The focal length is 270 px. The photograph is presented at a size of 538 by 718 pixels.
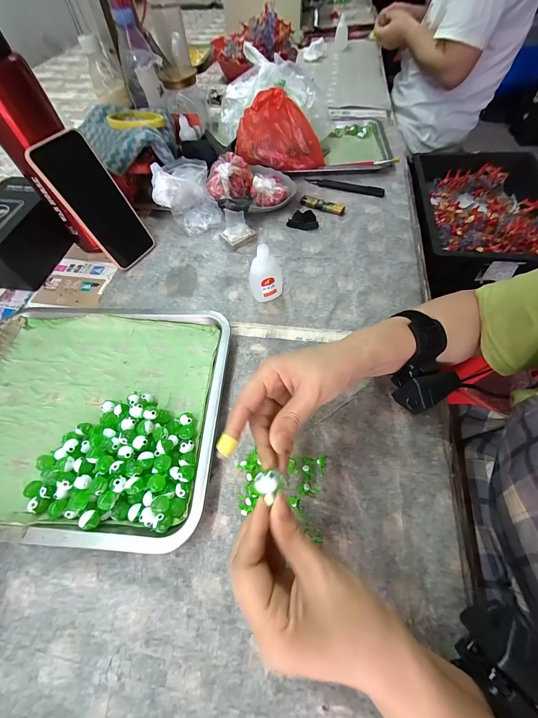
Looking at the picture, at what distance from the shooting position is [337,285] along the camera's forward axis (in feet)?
1.289

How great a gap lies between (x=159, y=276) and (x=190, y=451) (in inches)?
11.03

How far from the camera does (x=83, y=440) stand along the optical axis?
287 millimetres

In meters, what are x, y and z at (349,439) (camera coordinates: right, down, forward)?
(0.085, 0.085, 0.287)

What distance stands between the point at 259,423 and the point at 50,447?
24.8cm

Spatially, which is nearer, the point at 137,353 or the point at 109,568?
the point at 109,568

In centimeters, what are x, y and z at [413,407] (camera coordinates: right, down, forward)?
(13.8, 4.6, 25.9)

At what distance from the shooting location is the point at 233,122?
1.749 ft

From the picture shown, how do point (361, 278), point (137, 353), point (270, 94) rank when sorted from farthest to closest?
point (270, 94) → point (361, 278) → point (137, 353)

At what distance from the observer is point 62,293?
0.412m

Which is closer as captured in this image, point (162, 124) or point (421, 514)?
point (421, 514)

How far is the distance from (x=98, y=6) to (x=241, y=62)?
0.389 meters

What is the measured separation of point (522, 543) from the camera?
226 mm

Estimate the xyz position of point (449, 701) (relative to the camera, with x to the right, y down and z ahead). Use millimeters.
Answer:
(100, 190, 150)

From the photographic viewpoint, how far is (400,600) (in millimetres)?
222

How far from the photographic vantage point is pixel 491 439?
0.362 metres

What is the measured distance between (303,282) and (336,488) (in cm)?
27.6

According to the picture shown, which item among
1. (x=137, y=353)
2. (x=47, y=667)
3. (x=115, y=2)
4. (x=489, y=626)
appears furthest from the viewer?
(x=115, y=2)

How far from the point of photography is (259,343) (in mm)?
353

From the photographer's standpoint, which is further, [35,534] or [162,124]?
[162,124]

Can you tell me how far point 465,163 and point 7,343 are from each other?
1.088 metres

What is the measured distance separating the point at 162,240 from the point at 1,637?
19.37 inches

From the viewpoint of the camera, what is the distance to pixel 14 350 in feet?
1.169
